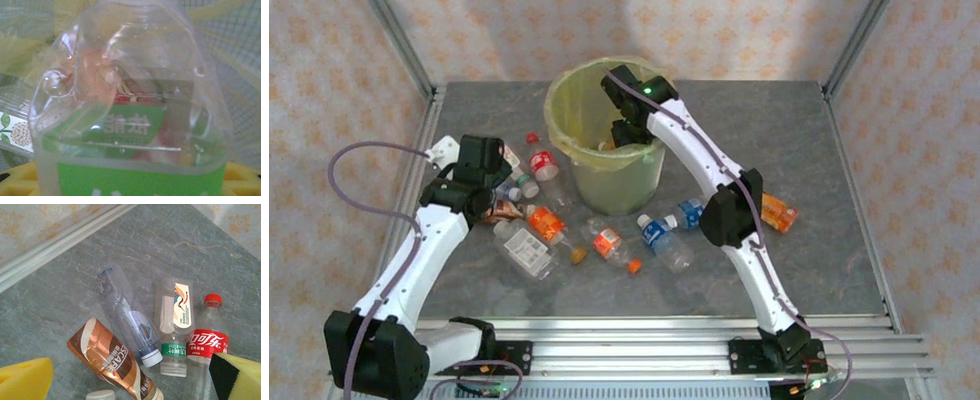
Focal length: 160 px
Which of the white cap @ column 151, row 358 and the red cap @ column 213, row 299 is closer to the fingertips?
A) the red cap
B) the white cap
B)
